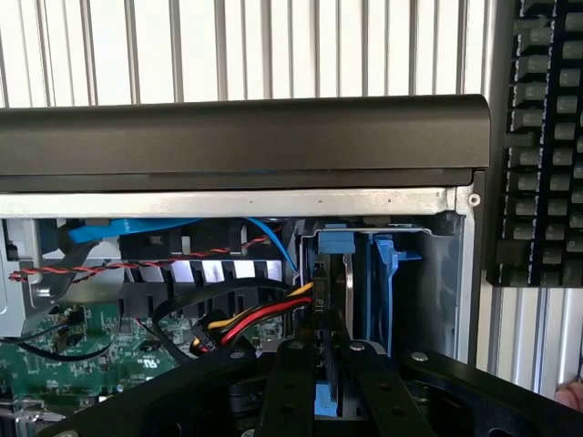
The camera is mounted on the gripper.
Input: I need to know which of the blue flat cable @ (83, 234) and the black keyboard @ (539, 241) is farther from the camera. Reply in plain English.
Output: I think the black keyboard.
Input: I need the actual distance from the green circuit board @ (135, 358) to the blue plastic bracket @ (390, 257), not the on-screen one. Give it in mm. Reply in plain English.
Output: About 272 mm, straight-line.
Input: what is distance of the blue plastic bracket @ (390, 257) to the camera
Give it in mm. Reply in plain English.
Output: Roughly 175 mm from the viewpoint.
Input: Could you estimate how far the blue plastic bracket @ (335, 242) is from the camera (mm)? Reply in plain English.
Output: Around 162 mm.
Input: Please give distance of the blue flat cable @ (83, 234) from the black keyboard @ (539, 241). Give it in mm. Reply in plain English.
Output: Best guess: 318 mm.
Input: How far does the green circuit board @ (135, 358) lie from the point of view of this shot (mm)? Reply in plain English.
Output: Looks like 331 mm.
